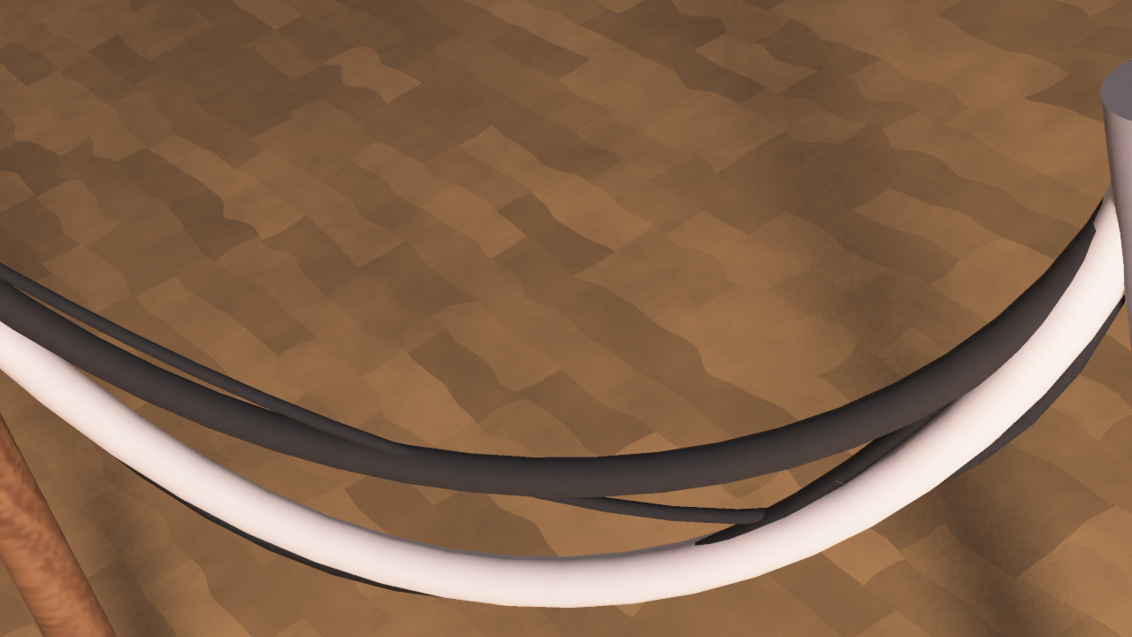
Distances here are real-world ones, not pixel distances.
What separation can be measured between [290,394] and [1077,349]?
0.671 m

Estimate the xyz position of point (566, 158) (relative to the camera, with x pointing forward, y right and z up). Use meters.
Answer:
(1.140, 0.000, 0.086)

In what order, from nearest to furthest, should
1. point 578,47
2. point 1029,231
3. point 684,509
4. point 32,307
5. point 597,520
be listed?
1. point 684,509
2. point 32,307
3. point 597,520
4. point 1029,231
5. point 578,47

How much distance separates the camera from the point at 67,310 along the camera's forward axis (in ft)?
1.641

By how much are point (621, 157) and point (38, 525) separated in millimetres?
609

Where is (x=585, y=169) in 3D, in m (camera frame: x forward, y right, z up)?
(1.126, 0.011, 0.080)

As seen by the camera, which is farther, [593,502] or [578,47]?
[578,47]

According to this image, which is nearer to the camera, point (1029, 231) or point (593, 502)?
point (593, 502)

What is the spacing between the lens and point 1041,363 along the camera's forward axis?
39.9 centimetres

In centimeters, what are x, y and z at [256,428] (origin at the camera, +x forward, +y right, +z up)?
(49.9, -7.3, -2.6)

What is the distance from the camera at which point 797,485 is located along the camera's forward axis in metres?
0.879

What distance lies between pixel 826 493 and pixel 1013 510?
1.338ft

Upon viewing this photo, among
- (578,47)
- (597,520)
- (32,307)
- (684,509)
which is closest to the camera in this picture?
(684,509)

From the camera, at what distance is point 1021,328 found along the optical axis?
15.66 inches

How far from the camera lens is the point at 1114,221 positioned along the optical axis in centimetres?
37.4

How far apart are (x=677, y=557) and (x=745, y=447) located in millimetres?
41

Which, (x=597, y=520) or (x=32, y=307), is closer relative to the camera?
(x=32, y=307)

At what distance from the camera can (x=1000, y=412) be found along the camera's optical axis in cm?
41.1

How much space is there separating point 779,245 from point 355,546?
53.9 centimetres

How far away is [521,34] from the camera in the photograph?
4.171ft

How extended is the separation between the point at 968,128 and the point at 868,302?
14.5cm

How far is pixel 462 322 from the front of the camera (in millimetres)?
1038

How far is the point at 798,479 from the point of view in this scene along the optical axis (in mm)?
882
